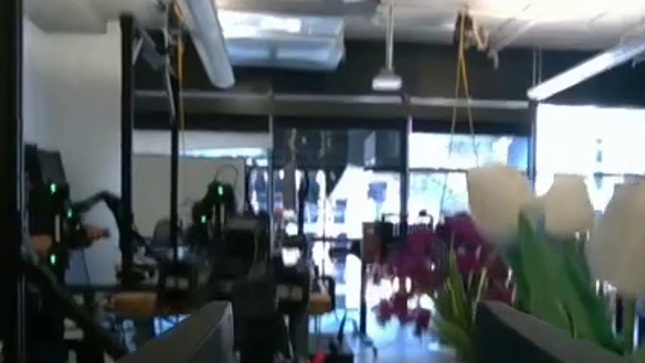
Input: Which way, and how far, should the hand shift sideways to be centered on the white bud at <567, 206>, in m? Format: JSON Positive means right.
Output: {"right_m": 0.142}
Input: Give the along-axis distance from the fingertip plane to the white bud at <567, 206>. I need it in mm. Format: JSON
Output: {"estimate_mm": 193}
